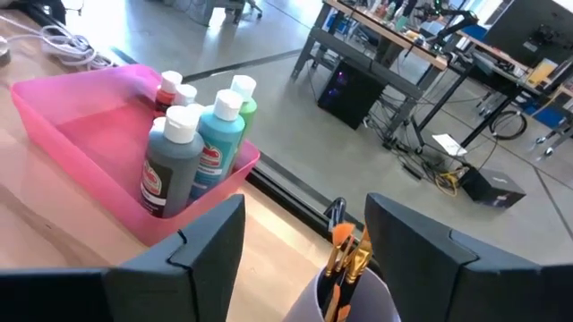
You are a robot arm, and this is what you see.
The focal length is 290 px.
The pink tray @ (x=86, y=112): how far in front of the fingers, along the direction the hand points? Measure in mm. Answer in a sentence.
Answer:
Ignoring sideways offset, the pink tray is ahead of the fingertips along the tool axis by 317 millimetres.
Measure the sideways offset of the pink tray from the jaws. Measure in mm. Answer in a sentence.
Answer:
The lateral offset of the pink tray from the gripper fingertips is 298 millimetres left.
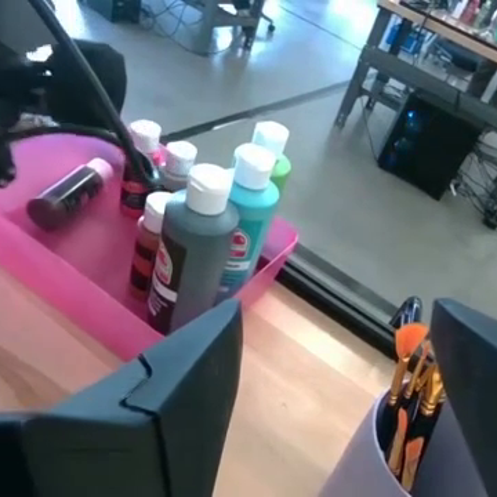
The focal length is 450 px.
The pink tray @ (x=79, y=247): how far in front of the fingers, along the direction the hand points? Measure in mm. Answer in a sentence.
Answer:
Ignoring sideways offset, the pink tray is ahead of the fingertips along the tool axis by 296 millimetres.
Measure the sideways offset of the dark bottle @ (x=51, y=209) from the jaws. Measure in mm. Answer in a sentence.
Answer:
The lateral offset of the dark bottle @ (x=51, y=209) from the gripper fingertips is 243 millimetres left.
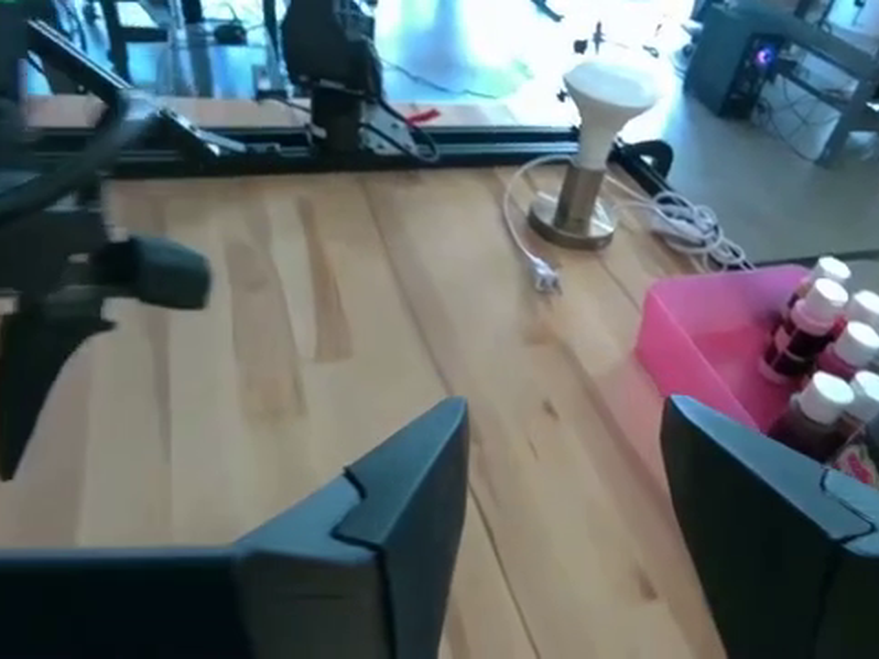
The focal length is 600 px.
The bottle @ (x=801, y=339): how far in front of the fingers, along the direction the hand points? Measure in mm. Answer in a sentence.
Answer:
Ignoring sideways offset, the bottle @ (x=801, y=339) is ahead of the fingertips along the tool axis by 364 millimetres.
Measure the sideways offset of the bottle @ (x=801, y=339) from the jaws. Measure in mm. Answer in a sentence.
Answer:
The lateral offset of the bottle @ (x=801, y=339) from the gripper fingertips is 221 millimetres right.
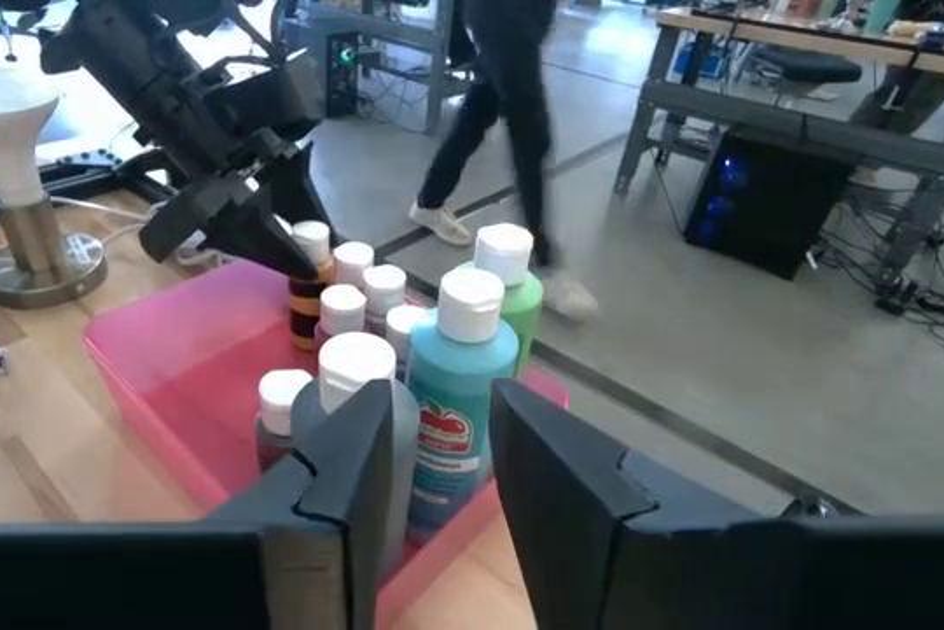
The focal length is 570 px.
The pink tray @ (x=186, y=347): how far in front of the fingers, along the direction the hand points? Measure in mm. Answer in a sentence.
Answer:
Ignoring sideways offset, the pink tray is ahead of the fingertips along the tool axis by 277 millimetres.
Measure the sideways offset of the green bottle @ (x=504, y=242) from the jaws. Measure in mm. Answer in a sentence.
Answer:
The lateral offset of the green bottle @ (x=504, y=242) from the gripper fingertips is 40 millimetres right.
